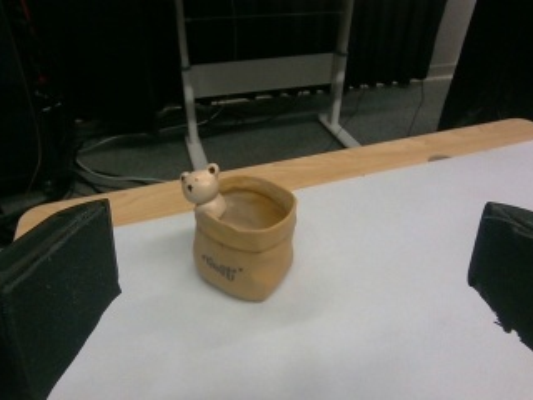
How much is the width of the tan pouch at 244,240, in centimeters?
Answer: 7.4 centimeters
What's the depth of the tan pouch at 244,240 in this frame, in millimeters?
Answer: 255 millimeters
